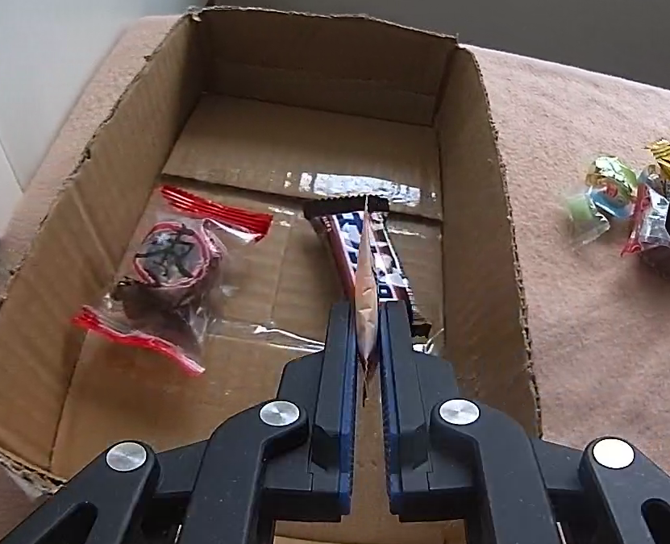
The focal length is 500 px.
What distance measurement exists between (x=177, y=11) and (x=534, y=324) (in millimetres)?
500

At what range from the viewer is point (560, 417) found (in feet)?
0.65

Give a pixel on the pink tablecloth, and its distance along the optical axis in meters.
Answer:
(603, 321), 0.229 meters

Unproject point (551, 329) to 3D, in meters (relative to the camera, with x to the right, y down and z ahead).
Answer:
(0.103, 0.031, 0.223)

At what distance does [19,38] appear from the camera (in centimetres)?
21.0

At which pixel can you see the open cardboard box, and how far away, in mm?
[490,168], 202 mm

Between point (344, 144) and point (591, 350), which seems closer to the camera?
point (591, 350)

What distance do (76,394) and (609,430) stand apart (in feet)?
0.75

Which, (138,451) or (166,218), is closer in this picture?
(138,451)

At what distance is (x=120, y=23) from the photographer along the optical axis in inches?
13.52

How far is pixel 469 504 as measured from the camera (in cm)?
7.0

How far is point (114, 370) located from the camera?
18.7 centimetres

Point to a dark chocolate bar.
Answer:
(348, 246)

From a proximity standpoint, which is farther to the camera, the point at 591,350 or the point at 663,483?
the point at 591,350

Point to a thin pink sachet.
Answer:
(367, 289)

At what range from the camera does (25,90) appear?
231 mm

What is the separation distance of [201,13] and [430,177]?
0.536 feet

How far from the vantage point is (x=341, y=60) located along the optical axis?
27.0 cm

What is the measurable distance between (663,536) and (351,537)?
0.13 m

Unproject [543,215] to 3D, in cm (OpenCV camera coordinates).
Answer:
(12.2, -3.0, 27.1)

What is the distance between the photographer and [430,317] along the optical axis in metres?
0.22
